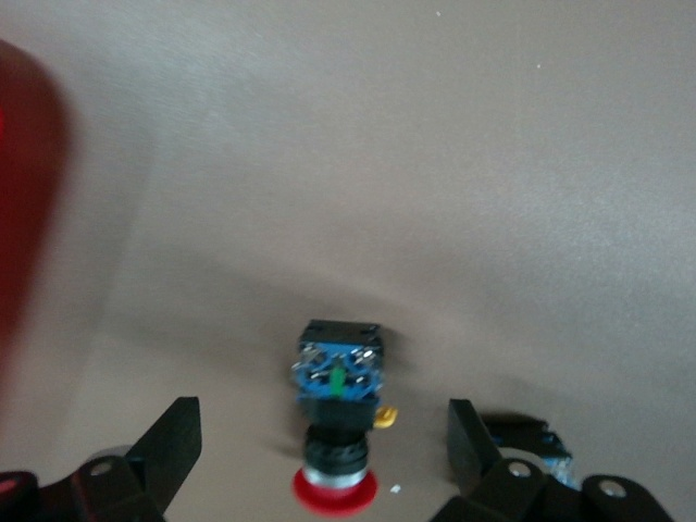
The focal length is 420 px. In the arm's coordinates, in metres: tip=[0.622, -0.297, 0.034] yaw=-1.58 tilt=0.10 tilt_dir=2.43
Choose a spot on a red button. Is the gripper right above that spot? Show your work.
Red button: at (338, 419)
Spot straight below the gripper: (327, 414)
Offset right in the picture ≈ 0.005 m
Offset up in the picture ≈ -0.002 m
Picture right, in the arm's axes = (cos(yaw), sin(yaw)) = (cos(-1.58), sin(-1.58)) = (-0.009, -1.000)
Picture up, in the arm's axes = (-sin(yaw), cos(yaw)) = (1.000, -0.009)
Move = offset right × picture right + offset up × picture up = 0.005 × (-0.009, -1.000) + (-0.002) × (1.000, -0.009) = (-0.002, -0.005) m
Goal = tip + move = (0.622, -0.297) + (-0.002, -0.005) = (0.620, -0.302) m
Distance to move = √((-0.002)² + (-0.005)²) = 0.005 m
Lined up (within 0.02 m)? 0.005 < 0.02, so yes
